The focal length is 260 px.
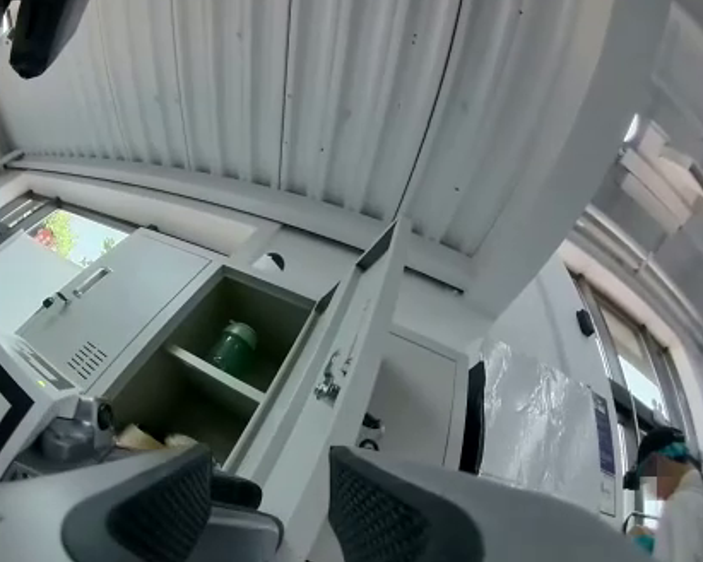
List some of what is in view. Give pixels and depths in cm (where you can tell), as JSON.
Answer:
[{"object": "green bottle", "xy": [231, 345], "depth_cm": 50.1}, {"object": "door", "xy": [325, 385]}]

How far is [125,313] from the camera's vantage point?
0.376 meters

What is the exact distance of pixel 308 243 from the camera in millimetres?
1437

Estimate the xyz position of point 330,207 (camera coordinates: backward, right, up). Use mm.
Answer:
(-1527, -109, 432)

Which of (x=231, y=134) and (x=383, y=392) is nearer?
(x=383, y=392)

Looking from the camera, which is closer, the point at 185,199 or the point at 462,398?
the point at 462,398

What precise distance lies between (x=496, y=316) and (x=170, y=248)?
154.0cm

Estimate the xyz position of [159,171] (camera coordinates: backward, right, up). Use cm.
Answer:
(-150.9, -132.9, 87.1)

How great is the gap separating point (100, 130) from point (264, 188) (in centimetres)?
171.0

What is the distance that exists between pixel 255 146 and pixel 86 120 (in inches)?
70.34

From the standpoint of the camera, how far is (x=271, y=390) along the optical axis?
0.369 metres

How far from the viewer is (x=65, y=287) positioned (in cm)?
36.2

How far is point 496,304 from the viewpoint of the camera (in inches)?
53.80

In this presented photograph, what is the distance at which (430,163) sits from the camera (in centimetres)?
129.9

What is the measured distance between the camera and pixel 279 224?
4.847 ft

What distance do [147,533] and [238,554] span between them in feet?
0.213

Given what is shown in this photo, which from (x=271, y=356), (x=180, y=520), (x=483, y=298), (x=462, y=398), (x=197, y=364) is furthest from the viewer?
(x=483, y=298)

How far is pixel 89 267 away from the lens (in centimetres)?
42.4
